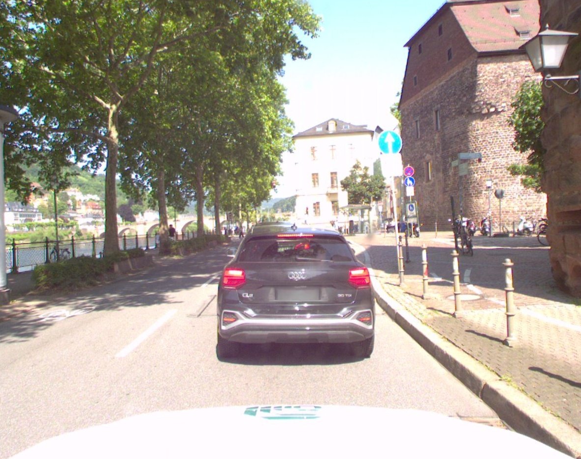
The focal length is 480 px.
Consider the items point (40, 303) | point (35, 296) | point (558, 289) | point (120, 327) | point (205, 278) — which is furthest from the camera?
point (205, 278)

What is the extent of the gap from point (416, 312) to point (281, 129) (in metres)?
33.9

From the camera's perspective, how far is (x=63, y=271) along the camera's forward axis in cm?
1241

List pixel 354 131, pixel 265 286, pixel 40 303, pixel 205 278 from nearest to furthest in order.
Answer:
pixel 265 286
pixel 40 303
pixel 205 278
pixel 354 131

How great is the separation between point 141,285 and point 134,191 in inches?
1093

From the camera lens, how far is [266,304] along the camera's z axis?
16.3 feet

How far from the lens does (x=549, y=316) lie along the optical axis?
6167 mm

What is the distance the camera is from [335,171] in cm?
6873

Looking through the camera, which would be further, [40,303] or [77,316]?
[40,303]

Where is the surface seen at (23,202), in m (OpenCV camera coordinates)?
(-12.34, -1.26, 21.57)

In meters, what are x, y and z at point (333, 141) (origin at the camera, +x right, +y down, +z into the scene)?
(5.88, -12.47, 68.76)

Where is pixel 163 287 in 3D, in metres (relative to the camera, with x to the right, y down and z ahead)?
(-3.28, 1.45, 12.13)

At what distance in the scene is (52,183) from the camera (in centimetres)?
1971

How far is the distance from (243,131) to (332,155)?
1601 inches

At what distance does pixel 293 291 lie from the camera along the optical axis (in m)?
5.06

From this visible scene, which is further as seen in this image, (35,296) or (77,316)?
(35,296)

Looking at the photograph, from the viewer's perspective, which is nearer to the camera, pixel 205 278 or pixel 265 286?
pixel 265 286

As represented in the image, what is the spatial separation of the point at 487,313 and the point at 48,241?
61.2 feet

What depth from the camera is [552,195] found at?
25.7 ft

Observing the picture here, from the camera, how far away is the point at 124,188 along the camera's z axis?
124 feet

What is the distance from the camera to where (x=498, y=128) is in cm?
3882

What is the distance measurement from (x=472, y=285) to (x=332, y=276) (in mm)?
5118

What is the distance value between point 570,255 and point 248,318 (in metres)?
5.16
